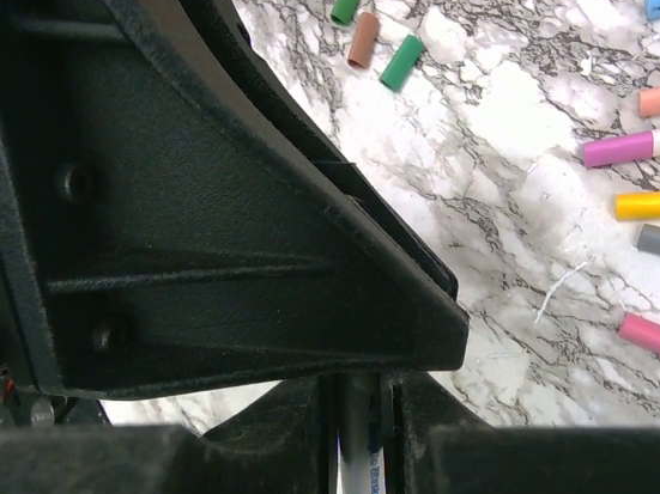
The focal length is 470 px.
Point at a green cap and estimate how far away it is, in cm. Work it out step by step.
Pixel: (395, 74)
Edges: (387, 86), (418, 38)
Apparent size = √((418 - 387)² + (86 - 38)²) = 57 px
Physical size ≈ 3.2 cm
Distance from the camera = focal length × physical size / apparent size = 470 × 3.2 / 57 = 26.4 cm
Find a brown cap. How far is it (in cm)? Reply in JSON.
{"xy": [361, 54], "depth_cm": 28.5}
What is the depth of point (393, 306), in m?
0.10
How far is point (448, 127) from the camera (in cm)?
26.7
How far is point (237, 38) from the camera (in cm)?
9.8
